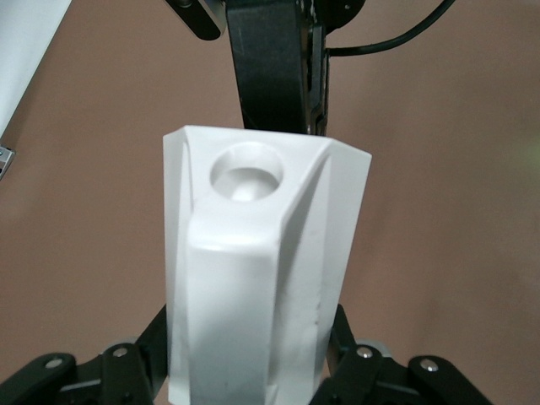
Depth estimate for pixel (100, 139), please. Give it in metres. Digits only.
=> 0.601
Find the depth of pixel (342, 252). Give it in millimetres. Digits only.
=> 145
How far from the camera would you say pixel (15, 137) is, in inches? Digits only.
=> 23.8
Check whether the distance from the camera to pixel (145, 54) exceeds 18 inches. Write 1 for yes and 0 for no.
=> 1
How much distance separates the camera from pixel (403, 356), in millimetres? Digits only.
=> 554
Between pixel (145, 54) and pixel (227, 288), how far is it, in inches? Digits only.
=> 25.3
